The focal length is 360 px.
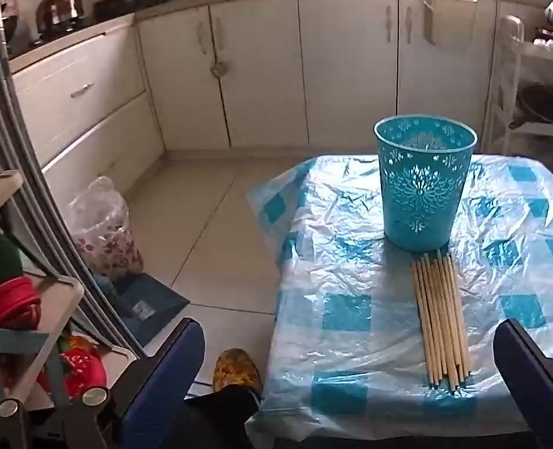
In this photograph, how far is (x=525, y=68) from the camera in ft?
3.391

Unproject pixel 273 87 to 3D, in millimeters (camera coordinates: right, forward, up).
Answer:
(-27, 1433, 572)

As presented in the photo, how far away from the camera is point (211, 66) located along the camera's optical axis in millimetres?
1441

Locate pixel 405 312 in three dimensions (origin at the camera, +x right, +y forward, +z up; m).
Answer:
(0.158, 0.420, -0.111)

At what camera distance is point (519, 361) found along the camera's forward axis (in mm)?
80

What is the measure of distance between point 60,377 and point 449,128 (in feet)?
2.107

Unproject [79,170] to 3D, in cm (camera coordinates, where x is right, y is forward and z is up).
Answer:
(-77.9, 123.7, 20.1)

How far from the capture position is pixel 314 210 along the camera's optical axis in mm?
598

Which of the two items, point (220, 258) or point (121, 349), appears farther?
point (220, 258)

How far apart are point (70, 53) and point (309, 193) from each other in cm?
111.9

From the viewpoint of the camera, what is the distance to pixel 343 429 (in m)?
0.321

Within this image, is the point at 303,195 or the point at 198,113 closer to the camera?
the point at 303,195

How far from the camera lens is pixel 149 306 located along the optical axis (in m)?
1.061

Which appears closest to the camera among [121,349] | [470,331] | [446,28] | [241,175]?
[470,331]

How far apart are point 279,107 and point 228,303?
0.867m

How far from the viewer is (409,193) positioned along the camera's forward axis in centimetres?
44.0

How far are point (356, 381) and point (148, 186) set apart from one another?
1.514 meters

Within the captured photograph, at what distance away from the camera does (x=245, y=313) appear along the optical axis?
1011 millimetres

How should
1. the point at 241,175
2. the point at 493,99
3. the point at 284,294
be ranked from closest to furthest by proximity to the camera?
the point at 284,294, the point at 493,99, the point at 241,175

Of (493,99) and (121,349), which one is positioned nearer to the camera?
(121,349)

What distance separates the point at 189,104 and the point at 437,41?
110.4cm

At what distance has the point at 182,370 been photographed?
0.329 ft

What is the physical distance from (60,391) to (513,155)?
141.3 cm
